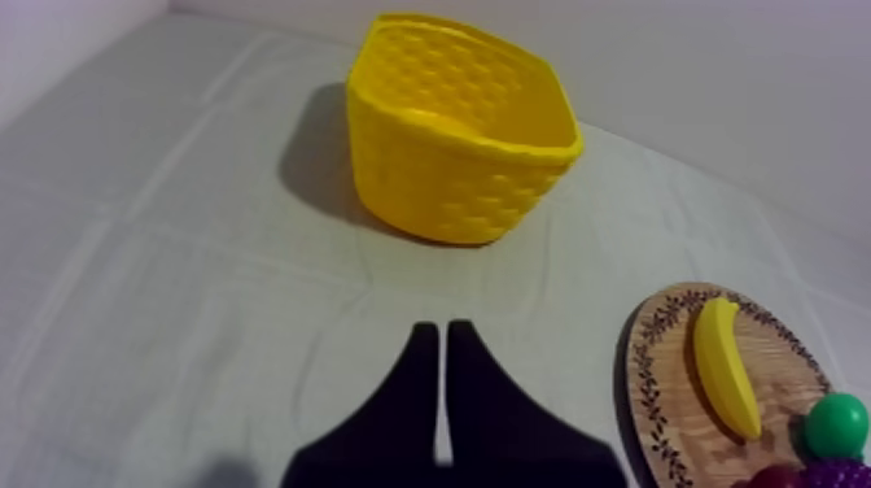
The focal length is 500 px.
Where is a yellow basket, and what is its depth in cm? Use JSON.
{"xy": [454, 156], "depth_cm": 34.5}
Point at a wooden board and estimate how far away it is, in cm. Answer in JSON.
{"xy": [660, 352], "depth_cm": 39.4}
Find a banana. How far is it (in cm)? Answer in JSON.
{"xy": [726, 371], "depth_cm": 35.9}
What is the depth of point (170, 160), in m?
0.41
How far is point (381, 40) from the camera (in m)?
0.46
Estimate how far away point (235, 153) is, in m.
0.44
